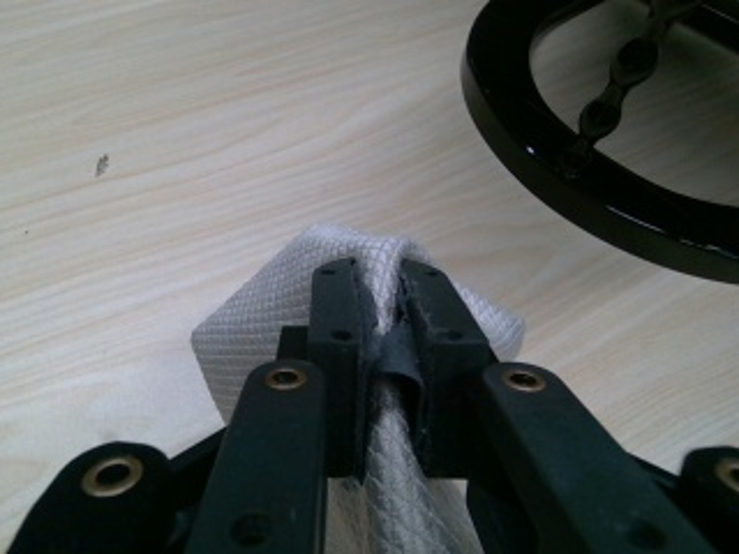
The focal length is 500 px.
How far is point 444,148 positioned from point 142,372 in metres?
0.194

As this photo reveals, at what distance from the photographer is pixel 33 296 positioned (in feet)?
0.709

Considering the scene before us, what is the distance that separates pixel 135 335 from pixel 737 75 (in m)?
0.393

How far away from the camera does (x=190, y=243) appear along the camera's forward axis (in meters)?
0.238

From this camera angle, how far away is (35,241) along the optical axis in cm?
23.0

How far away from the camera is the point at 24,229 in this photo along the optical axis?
23.3cm

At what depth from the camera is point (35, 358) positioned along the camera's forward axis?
0.202m

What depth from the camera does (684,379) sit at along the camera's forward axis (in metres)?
0.224

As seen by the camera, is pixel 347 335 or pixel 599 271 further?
pixel 599 271

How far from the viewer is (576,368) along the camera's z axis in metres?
0.222

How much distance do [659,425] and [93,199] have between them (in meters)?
0.280

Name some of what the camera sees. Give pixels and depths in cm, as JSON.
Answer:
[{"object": "white cloth", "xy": [248, 335], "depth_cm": 15.0}]

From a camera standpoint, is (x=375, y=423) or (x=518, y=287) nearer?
(x=375, y=423)

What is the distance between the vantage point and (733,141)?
0.305 meters

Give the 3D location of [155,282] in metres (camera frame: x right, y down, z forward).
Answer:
(-0.099, 0.003, 0.225)

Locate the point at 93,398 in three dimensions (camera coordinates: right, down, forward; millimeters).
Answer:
(-113, 50, 196)

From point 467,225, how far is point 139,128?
0.189 meters

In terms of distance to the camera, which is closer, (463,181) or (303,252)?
(303,252)
